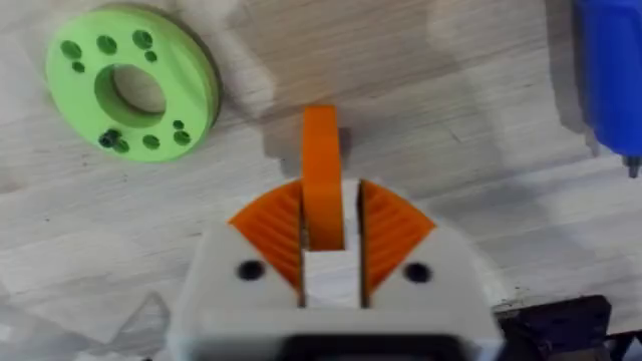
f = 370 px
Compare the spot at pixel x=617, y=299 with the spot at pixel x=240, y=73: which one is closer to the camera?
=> The spot at pixel x=240, y=73.
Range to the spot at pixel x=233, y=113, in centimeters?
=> 23.2 centimeters.
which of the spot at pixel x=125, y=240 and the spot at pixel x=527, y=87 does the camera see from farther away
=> The spot at pixel x=125, y=240.
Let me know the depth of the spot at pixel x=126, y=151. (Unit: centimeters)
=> 22.5 centimeters.
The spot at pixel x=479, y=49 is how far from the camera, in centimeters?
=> 21.2 centimeters.
